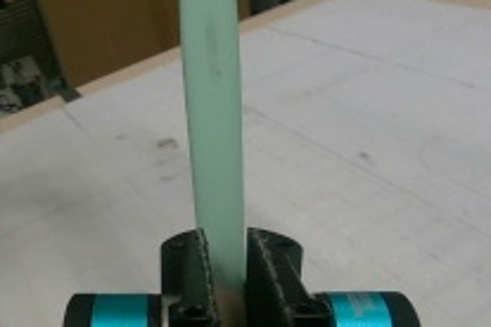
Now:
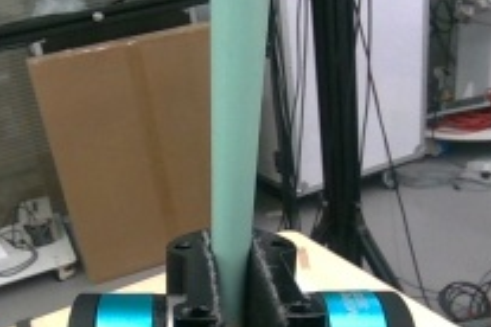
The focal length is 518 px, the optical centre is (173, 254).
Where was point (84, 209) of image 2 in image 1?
[77, 55]
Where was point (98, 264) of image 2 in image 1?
hidden
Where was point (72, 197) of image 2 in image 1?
[63, 41]
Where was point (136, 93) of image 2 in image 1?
out of view
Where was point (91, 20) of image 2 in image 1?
out of view
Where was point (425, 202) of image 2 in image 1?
hidden
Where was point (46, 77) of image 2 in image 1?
out of view
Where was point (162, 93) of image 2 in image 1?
out of view
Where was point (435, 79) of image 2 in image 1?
out of view
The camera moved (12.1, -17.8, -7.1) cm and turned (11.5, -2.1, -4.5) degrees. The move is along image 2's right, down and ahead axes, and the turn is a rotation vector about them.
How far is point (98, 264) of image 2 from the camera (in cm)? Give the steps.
In image 1: hidden, so can't triangulate
Depth by eye ≈ 215.8 cm
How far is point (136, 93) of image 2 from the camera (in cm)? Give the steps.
In image 1: out of view, so can't triangulate
Depth by eye ≈ 193.0 cm
